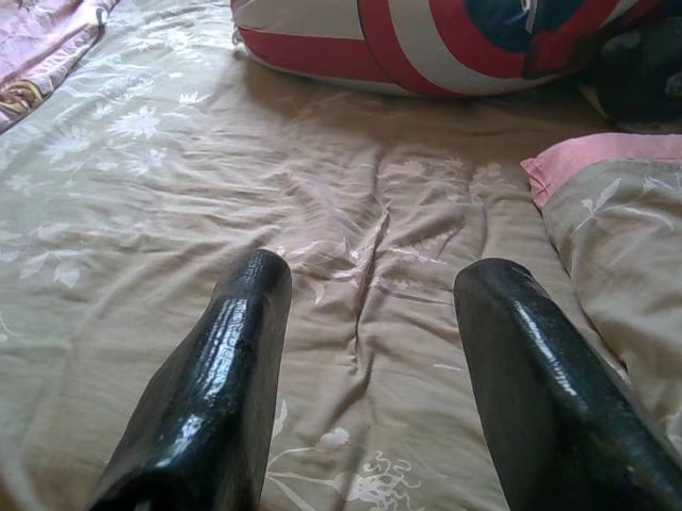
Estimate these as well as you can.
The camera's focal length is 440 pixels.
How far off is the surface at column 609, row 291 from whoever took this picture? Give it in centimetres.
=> Depth: 43.1 centimetres.
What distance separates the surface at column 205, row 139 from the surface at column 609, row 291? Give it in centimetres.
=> 57.8 centimetres
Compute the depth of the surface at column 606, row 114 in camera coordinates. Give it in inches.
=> I'd say 27.6 inches.
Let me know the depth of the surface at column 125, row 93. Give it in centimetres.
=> Roughly 73.1 centimetres from the viewpoint.
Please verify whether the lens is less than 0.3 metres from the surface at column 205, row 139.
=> no
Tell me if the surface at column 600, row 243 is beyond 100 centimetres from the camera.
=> no
